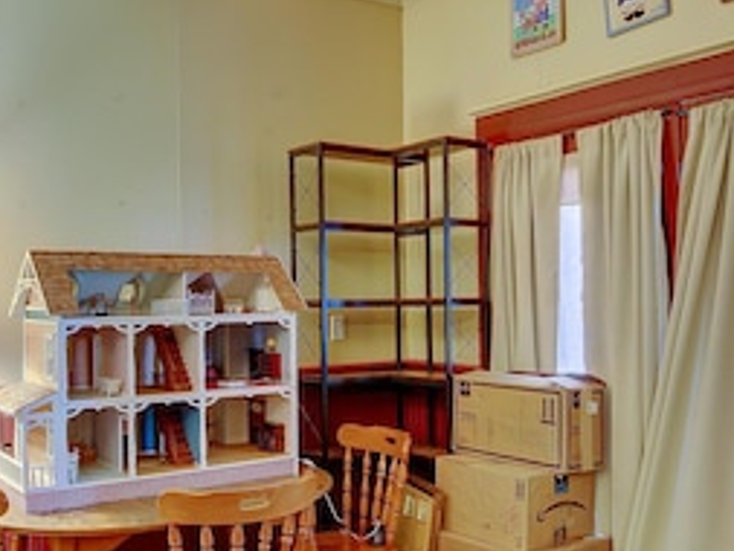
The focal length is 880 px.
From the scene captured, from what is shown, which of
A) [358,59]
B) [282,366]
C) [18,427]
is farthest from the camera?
[358,59]

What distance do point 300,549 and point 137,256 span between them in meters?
1.05

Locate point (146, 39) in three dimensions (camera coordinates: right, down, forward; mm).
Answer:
(-872, -923, 3453)

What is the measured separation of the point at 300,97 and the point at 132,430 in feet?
5.80

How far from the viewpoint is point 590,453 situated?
315 cm

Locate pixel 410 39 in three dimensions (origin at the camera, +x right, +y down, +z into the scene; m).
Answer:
(0.20, -1.11, 4.20)

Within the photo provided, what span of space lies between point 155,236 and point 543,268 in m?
1.54

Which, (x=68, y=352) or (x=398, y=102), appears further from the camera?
(x=398, y=102)

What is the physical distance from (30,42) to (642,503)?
8.92ft

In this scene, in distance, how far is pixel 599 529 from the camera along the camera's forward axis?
10.6 ft

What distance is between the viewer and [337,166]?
395 centimetres

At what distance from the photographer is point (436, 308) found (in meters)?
3.95

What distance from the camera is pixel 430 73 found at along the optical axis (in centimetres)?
409

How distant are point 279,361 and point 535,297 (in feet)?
3.55

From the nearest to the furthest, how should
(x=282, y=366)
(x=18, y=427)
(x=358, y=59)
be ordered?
(x=18, y=427) → (x=282, y=366) → (x=358, y=59)

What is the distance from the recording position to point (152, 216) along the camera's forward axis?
344 cm

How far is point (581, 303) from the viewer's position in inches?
134

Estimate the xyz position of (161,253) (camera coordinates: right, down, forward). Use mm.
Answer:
(-746, -75, 3134)

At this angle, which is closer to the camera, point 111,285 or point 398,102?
point 111,285

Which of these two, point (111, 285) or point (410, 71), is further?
point (410, 71)

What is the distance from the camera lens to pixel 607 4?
3268 millimetres

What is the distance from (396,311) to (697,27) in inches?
68.1

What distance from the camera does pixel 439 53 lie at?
404cm
